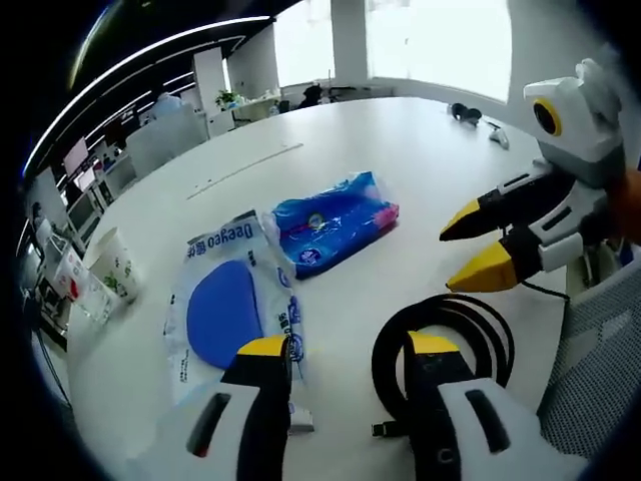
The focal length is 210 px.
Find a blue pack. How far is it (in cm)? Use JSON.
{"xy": [331, 225], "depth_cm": 22.2}
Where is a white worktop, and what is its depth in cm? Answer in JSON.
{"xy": [401, 160], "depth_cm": 36.4}
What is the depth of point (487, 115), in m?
1.376
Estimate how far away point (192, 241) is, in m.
0.214
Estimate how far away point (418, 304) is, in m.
0.160
